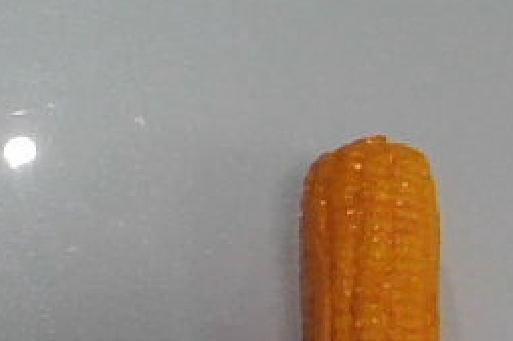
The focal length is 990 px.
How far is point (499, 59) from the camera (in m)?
0.377
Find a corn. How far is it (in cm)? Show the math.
Pixel: (368, 229)
Edges: (304, 284), (437, 283)
Apparent span = sqrt((437 - 304)^2 + (284 - 283)^2) = 133 px
Real span: about 4.0 cm
Depth = focal length * real span / apparent span = 990 * 4.0 / 133 = 29.8 cm
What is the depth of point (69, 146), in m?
0.370
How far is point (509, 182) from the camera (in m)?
0.354
